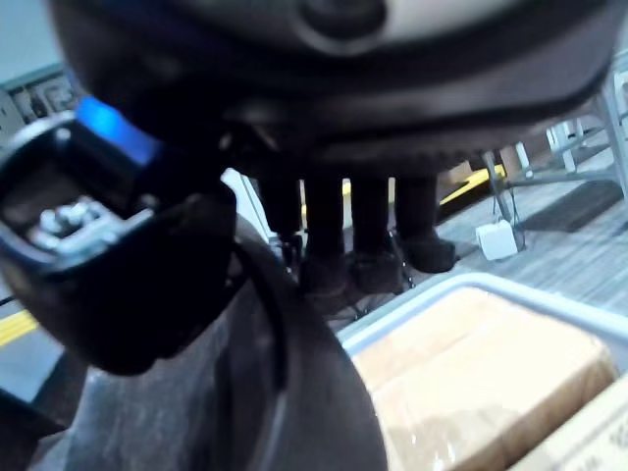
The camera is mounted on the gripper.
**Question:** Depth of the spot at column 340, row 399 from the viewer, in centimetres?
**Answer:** 7.1cm

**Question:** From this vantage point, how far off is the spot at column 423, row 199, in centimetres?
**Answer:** 10.0cm

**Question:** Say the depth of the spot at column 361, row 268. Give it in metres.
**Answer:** 0.093m

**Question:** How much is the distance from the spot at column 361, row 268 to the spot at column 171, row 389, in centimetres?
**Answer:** 6.0cm

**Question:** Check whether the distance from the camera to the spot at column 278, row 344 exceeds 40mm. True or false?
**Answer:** True

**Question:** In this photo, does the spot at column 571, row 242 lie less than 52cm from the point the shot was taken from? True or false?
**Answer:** False

